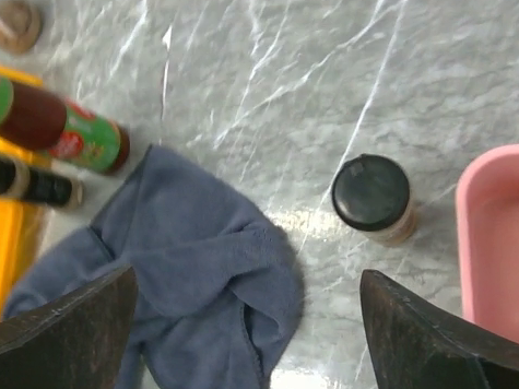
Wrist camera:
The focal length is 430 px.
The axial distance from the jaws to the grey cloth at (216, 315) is 0.089 m.
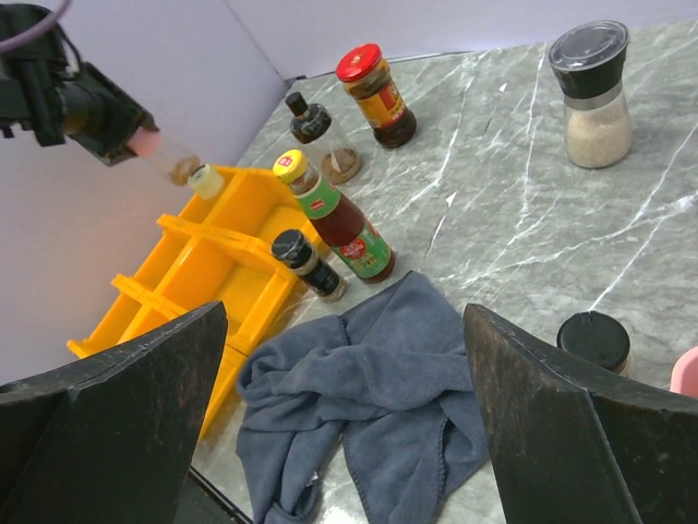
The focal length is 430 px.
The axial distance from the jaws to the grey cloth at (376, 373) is 0.099 m.
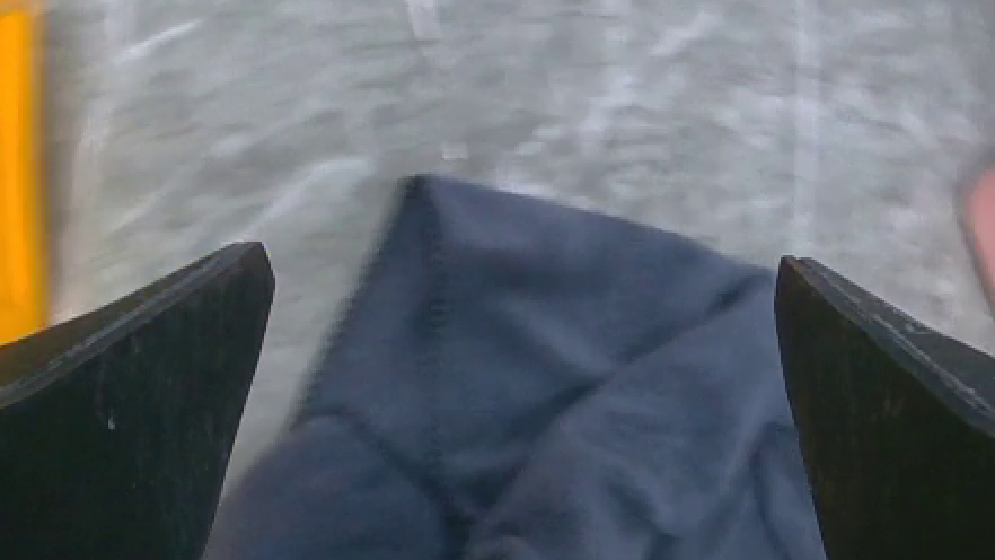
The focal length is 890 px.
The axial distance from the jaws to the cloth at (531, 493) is 0.014 m.
